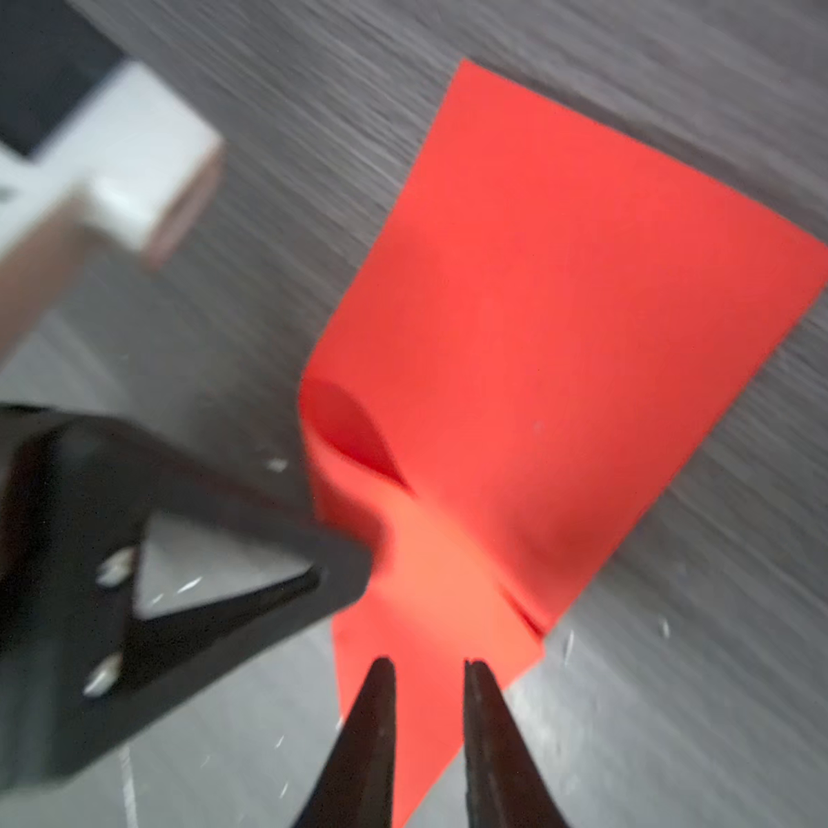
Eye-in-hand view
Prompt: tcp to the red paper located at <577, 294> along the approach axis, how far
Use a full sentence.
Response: In the pointing direction, the distance still to close between the jaws and the red paper located at <577, 294> is 0.057 m.

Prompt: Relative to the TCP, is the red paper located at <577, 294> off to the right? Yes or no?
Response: Yes.

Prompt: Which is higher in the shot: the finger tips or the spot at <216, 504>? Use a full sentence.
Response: In the shot, the spot at <216, 504> appears higher than the finger tips.

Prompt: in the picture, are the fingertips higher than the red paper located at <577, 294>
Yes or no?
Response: No.

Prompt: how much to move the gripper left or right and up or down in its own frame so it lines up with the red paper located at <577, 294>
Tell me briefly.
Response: Shift 0.038 m right and 0.061 m up.

